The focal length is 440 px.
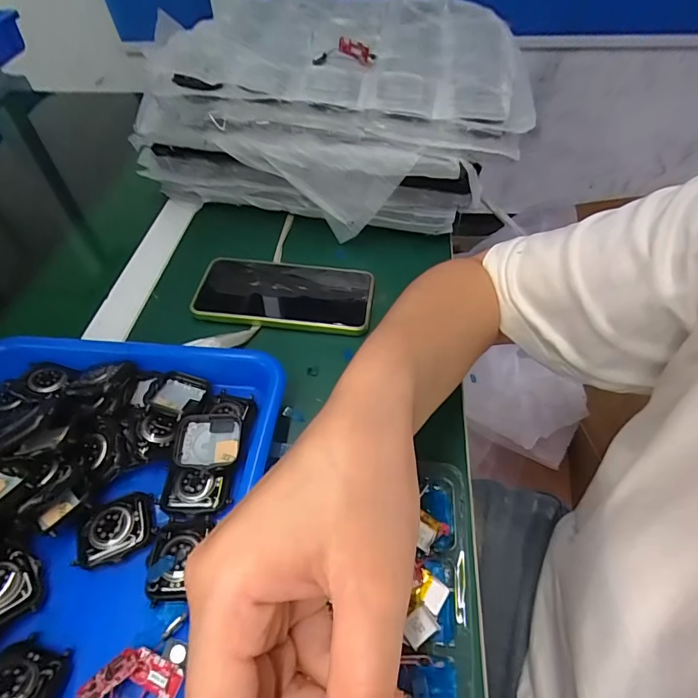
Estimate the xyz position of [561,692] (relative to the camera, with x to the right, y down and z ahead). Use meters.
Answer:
(0.151, 0.244, 0.315)

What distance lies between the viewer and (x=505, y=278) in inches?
11.49

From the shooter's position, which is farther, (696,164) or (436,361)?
(696,164)

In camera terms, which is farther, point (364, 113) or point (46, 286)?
point (46, 286)

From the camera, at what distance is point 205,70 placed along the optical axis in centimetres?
39.6

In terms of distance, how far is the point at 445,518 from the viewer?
287mm

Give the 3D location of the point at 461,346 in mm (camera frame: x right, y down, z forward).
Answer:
(69, -2, 269)

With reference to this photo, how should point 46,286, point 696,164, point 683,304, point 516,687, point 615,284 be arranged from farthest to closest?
1. point 696,164
2. point 46,286
3. point 516,687
4. point 615,284
5. point 683,304

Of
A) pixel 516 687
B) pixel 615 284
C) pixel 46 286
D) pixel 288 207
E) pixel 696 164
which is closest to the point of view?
pixel 615 284

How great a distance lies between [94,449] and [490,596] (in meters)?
0.371

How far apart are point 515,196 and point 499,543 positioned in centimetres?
82.4

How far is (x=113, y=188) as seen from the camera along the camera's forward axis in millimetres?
813

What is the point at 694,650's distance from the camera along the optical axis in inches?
7.08

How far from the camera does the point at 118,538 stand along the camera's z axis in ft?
0.848

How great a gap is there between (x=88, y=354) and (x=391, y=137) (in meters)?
0.306

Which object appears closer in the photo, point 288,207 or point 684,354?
point 684,354

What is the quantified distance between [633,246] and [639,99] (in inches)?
36.82

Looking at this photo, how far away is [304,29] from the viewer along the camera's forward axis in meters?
0.468

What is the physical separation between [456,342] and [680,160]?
3.938ft

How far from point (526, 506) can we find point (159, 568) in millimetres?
382

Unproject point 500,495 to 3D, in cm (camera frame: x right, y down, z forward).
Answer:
(16.9, 16.3, 49.5)

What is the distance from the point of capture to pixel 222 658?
0.115 m

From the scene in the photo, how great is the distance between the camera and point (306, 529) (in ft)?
0.428
